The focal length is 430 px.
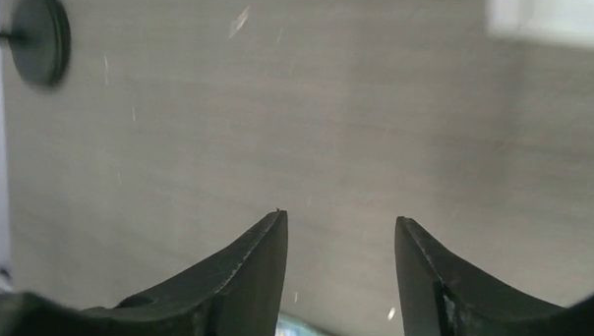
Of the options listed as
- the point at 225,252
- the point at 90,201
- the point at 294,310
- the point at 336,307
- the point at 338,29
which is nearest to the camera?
the point at 225,252

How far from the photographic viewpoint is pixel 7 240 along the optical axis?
2.128ft

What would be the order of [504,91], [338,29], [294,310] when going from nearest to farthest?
[504,91] < [338,29] < [294,310]

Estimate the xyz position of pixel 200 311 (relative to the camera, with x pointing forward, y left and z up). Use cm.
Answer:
(7.0, 1.5, -2.3)

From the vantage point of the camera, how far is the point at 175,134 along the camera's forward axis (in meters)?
0.391

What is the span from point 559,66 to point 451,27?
62 millimetres

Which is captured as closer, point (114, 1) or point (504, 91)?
point (504, 91)

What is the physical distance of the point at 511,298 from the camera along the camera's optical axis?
0.073 m

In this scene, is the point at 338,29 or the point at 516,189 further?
the point at 338,29

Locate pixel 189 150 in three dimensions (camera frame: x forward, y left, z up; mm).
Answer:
(382, 92, 15)

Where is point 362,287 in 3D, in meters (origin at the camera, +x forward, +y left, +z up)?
(0.285, -0.045, -0.082)

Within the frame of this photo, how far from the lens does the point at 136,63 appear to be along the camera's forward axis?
0.417 meters

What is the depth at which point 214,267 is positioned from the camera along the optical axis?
0.320 feet

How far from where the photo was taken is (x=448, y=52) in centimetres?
23.6

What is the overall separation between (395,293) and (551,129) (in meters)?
0.138

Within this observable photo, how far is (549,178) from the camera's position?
0.684 feet

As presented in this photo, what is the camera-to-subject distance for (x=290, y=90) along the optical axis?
30.8cm

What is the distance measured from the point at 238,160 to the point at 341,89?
109 millimetres

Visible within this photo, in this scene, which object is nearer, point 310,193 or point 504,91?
point 504,91

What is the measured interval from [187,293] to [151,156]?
35.4 cm

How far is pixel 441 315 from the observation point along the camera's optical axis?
0.248ft

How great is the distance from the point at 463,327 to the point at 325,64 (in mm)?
245

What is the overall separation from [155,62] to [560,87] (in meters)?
0.329
